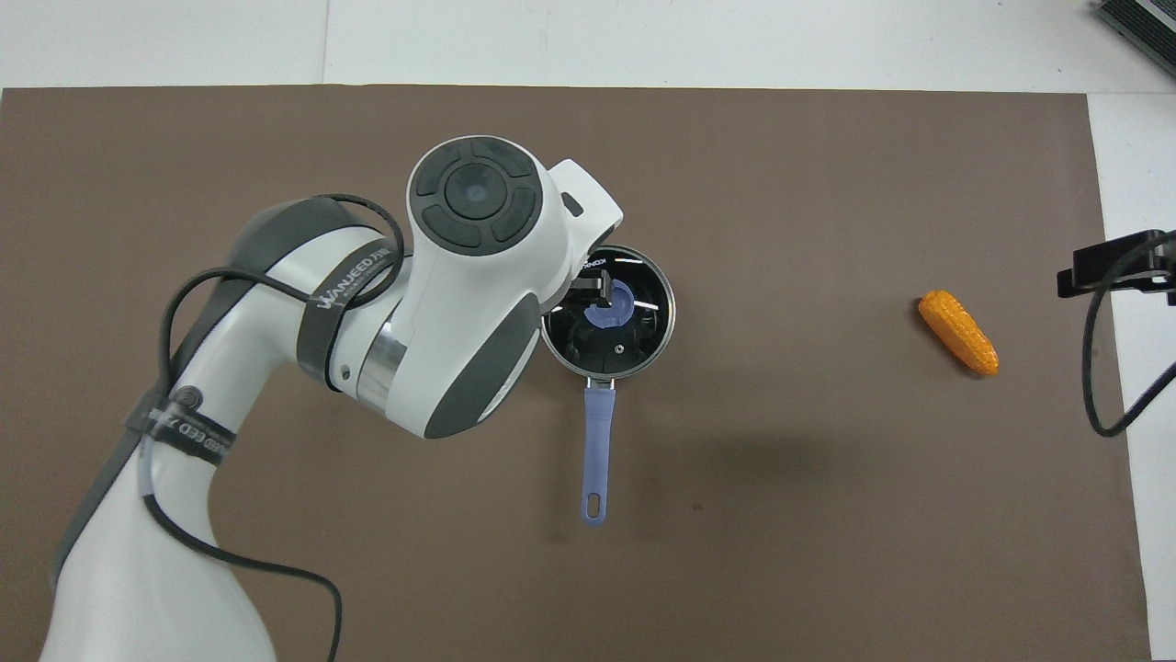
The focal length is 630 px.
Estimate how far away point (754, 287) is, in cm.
89.3
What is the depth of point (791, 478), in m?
0.858
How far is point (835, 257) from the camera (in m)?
0.897
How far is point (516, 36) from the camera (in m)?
0.944
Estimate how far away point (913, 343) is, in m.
0.887
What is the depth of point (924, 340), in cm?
88.4
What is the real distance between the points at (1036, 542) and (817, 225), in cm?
51.9
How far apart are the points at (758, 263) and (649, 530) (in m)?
0.402
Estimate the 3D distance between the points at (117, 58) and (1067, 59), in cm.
142.7
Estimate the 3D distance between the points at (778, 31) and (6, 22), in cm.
116.3
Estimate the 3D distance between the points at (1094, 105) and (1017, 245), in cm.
25.6
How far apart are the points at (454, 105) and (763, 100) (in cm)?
45.8
